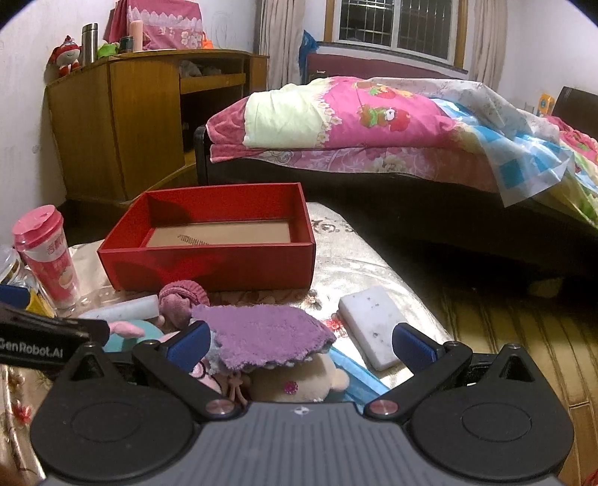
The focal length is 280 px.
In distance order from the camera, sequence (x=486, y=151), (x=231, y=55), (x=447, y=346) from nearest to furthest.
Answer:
(x=447, y=346)
(x=486, y=151)
(x=231, y=55)

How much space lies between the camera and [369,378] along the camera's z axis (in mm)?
228

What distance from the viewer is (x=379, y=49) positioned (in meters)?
2.164

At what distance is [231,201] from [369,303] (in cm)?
28.8

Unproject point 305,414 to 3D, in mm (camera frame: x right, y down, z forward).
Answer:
(1, 34, 54)

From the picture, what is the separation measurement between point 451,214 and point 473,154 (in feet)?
0.495

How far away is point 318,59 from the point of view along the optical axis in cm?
222.4

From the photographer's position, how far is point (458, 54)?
6.537 ft

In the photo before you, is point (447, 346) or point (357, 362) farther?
point (357, 362)

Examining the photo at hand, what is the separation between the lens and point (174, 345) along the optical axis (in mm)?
90

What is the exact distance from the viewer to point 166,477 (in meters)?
0.033

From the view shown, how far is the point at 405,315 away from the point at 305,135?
385mm

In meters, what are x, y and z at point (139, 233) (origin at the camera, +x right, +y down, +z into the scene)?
(-0.268, -0.045, 0.405)

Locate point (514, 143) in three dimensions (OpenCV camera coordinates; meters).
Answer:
(0.479, -0.261, 0.447)

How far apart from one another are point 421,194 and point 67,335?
0.626 meters

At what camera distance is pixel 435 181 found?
1.761 ft

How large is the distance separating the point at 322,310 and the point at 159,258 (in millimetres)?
207

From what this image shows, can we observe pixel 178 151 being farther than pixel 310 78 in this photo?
No

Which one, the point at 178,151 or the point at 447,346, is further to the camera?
the point at 178,151

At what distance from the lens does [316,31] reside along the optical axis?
7.120 feet

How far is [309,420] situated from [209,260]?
28.5cm

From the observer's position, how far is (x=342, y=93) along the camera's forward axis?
1.762 feet

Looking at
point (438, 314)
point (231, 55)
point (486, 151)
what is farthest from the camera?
point (231, 55)
